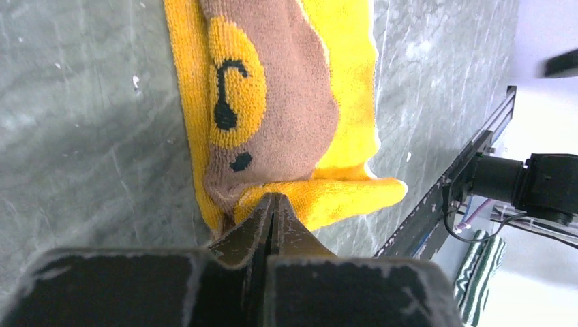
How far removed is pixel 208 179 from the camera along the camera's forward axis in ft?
0.422

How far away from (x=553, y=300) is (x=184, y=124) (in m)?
1.232

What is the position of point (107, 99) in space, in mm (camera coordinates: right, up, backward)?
(-63, 23, -102)

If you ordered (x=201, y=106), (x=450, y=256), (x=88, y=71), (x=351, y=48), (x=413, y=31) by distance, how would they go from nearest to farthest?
(x=88, y=71)
(x=201, y=106)
(x=351, y=48)
(x=413, y=31)
(x=450, y=256)

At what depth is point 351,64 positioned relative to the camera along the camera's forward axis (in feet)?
0.571

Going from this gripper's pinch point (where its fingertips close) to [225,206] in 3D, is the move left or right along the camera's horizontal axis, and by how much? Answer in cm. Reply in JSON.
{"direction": "left", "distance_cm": 2.2}

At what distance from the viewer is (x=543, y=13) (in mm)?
524

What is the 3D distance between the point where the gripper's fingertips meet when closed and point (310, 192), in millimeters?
18

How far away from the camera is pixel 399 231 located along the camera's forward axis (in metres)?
0.314

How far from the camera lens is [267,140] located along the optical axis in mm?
128

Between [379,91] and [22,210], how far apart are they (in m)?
0.221

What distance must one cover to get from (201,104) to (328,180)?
0.266 ft

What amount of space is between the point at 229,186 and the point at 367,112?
107 mm

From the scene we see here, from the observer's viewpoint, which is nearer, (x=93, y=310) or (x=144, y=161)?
(x=93, y=310)

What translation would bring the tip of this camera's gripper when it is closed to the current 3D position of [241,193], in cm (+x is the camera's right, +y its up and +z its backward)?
(-1.5, 0.5, 1.5)

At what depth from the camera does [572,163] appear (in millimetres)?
351

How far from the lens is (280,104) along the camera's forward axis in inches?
4.97

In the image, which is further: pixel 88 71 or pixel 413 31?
pixel 413 31

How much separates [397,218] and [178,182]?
0.246 metres

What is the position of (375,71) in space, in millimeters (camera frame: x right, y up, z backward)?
(66, 70, -221)

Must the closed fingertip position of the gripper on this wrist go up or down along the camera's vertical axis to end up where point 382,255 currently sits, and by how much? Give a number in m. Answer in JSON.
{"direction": "down", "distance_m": 0.073}

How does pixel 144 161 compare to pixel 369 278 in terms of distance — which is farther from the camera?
pixel 144 161

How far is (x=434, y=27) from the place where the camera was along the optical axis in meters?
0.277

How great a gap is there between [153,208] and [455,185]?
0.397 metres

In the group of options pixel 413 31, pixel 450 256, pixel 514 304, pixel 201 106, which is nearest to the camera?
pixel 201 106

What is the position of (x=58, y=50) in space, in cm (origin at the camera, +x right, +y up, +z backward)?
(-7.2, 3.6, -9.1)

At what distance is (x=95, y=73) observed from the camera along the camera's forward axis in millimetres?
99
